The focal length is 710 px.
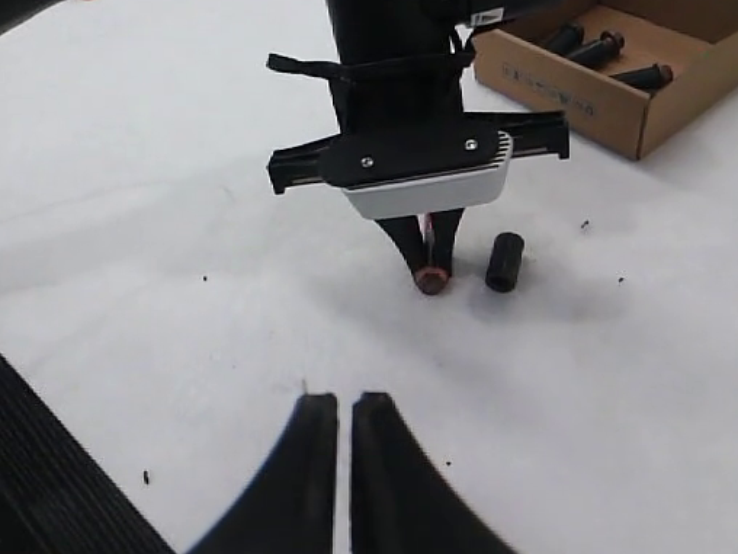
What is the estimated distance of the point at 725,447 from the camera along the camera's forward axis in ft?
1.117

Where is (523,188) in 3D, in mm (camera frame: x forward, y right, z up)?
(469, 102, 58)

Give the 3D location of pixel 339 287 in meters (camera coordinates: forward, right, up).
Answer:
(0.435, -0.018, -0.006)

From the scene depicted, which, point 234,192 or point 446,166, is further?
point 234,192

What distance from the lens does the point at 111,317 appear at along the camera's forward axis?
0.447 metres

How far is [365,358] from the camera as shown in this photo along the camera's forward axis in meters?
0.397

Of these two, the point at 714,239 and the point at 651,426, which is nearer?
the point at 651,426

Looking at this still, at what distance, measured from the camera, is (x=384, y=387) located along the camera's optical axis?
383 mm

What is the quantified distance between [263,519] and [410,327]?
325 mm

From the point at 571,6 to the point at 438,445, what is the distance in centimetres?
40.2

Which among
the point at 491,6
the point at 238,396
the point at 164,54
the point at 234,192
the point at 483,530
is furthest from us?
the point at 164,54

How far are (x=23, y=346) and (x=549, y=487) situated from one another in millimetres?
321

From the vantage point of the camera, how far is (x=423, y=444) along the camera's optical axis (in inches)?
14.12

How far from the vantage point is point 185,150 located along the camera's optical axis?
552 mm

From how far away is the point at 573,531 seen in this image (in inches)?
12.73

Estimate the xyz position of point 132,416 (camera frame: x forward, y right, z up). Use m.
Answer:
(0.395, -0.131, -0.077)

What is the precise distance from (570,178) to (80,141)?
0.390m

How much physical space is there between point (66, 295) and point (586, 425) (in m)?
0.331

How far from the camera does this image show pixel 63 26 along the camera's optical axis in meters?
0.715

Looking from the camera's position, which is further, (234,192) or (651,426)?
(234,192)

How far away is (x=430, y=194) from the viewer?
30.5 cm

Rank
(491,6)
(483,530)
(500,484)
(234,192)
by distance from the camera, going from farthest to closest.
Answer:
(234,192), (500,484), (491,6), (483,530)

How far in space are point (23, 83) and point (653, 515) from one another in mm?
626
